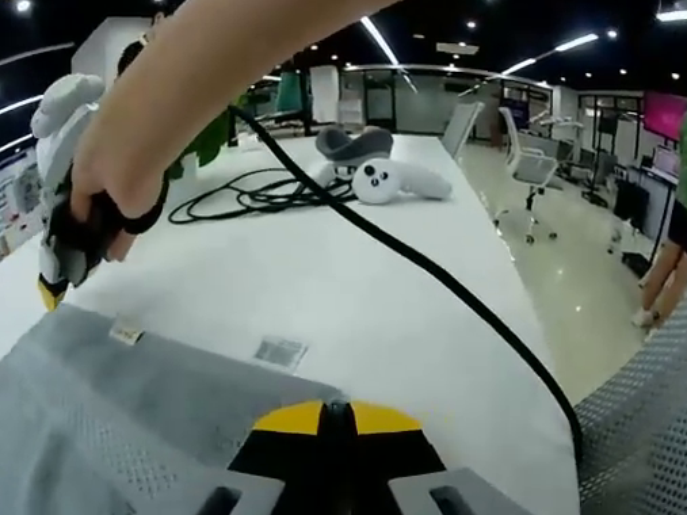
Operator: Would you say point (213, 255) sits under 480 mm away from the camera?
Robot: Yep.
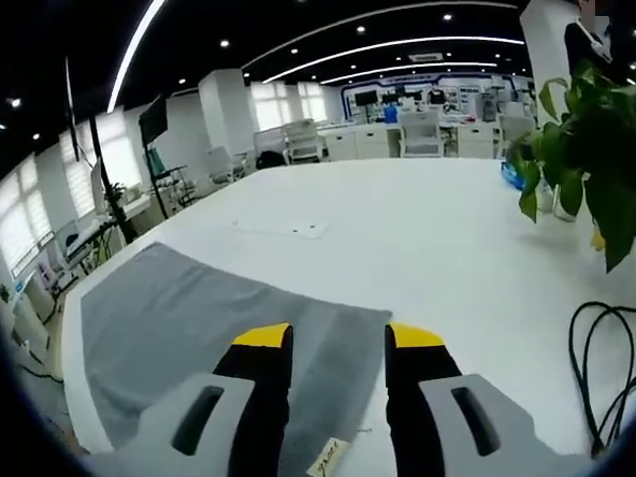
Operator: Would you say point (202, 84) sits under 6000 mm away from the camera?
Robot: Yep.
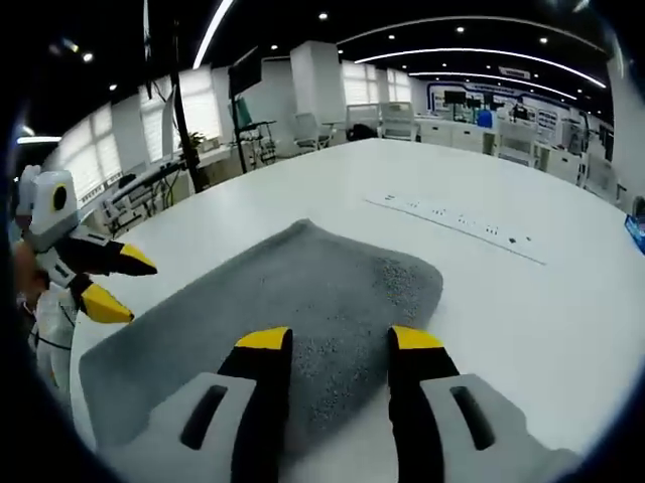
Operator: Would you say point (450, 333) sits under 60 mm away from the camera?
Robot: Nope.
